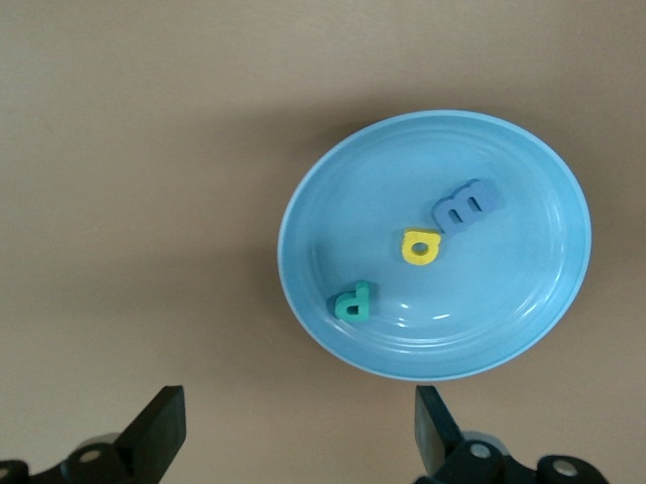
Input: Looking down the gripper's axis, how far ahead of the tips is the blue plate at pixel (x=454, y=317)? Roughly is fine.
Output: 5 in
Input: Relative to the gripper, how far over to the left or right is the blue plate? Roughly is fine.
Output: Right 4 in
